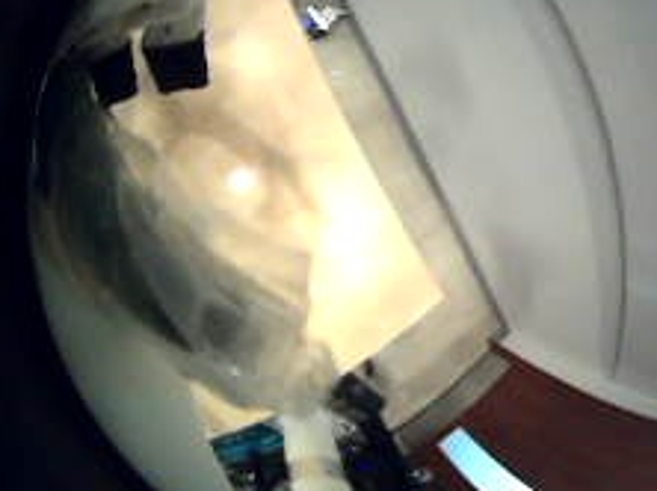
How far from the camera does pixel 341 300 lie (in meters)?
0.344

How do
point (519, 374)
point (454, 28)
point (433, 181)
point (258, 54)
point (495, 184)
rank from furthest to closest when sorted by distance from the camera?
point (519, 374)
point (433, 181)
point (495, 184)
point (454, 28)
point (258, 54)

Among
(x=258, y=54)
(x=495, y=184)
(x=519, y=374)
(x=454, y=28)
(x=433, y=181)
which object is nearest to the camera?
(x=258, y=54)

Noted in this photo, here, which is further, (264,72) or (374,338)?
(374,338)

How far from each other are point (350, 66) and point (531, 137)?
0.935 metres

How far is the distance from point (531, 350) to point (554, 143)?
4.283 ft

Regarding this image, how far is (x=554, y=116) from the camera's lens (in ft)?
0.852

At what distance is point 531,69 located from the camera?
24.2cm

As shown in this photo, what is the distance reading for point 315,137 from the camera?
0.295 metres

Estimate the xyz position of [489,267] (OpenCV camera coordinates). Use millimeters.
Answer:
(787, 154, 935)

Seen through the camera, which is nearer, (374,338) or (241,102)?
(241,102)

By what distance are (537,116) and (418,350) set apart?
132.6 cm

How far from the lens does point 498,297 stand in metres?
1.035

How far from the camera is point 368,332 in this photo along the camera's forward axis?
360 millimetres

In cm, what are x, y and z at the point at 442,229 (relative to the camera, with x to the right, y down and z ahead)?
(59.9, -7.1, 108.9)

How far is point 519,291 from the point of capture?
2.675 feet

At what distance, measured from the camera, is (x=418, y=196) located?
1.044 meters

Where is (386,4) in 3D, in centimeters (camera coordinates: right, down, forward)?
(10.6, -86.1, 50.0)

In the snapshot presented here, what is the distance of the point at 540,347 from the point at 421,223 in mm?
1091

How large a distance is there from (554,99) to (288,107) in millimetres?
557

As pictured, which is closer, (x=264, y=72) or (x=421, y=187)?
(x=264, y=72)

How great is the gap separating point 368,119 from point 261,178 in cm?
86.8

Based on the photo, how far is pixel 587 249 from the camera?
0.359m
